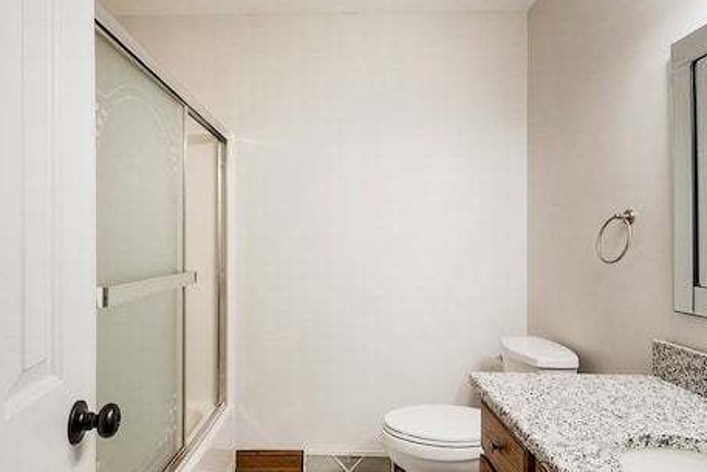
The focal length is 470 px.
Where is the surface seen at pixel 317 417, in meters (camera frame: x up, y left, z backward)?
(-0.94, 0.19, -2.38)

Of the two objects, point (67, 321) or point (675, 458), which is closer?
point (67, 321)

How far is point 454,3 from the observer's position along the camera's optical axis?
241cm

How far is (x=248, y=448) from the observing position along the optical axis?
236cm

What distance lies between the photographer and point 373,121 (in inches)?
96.4

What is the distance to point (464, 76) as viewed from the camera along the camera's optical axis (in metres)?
2.47

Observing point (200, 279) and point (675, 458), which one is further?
point (200, 279)

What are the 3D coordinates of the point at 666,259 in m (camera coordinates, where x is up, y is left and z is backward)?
(-0.07, -0.93, -1.46)

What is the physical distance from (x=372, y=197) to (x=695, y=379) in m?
1.52

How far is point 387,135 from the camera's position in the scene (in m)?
2.45

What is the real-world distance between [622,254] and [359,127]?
4.39ft

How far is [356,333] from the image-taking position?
7.88 feet

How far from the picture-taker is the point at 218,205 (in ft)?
7.43

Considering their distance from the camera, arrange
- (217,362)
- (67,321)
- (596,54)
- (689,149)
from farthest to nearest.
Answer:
(217,362), (596,54), (689,149), (67,321)

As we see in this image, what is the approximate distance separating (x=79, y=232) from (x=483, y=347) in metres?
2.10

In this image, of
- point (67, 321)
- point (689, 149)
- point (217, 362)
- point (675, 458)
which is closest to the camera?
point (67, 321)

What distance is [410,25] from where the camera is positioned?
247 cm

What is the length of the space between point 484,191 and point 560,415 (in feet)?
5.15

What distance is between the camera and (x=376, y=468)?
2340 mm

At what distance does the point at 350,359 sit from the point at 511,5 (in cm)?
194

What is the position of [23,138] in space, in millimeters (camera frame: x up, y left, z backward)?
(127, 431, -596)

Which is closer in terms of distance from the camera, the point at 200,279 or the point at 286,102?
the point at 200,279

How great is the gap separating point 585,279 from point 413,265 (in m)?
0.79
